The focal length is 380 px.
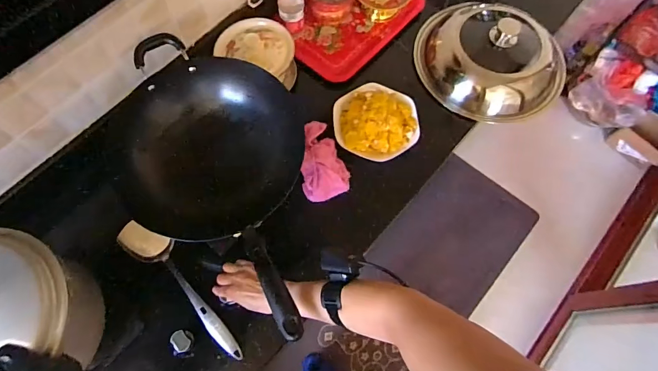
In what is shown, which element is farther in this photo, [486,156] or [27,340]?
[486,156]

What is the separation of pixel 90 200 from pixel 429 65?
0.841m

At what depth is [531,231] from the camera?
5.593 feet

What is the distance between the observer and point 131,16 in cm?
69.2

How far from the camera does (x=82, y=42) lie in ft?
2.106

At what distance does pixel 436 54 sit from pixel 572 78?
1.402 meters

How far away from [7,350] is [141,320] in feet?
0.836

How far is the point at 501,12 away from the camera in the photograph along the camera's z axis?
1134 millimetres

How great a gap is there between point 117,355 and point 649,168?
2.188 meters

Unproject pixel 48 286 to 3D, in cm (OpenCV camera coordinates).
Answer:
(-38.8, 14.0, 49.6)

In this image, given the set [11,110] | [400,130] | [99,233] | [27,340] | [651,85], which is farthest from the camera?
[651,85]

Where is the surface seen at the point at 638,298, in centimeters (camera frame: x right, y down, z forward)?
(121.7, 44.8, 158.1)

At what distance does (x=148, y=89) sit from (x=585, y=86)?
198.3 centimetres

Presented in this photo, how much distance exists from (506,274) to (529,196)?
552mm

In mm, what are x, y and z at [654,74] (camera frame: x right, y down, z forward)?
(1405, -481, 1760)

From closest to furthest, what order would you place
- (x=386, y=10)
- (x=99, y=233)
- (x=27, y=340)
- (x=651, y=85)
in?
(x=27, y=340) < (x=99, y=233) < (x=386, y=10) < (x=651, y=85)

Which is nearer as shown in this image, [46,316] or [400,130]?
[46,316]

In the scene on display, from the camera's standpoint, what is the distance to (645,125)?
1840mm

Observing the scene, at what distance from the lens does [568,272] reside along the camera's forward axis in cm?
175.7

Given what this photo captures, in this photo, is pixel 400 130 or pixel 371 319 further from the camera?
pixel 400 130

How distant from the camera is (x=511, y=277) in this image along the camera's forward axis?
1.615m

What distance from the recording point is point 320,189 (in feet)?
2.655

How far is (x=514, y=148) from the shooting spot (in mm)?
1993
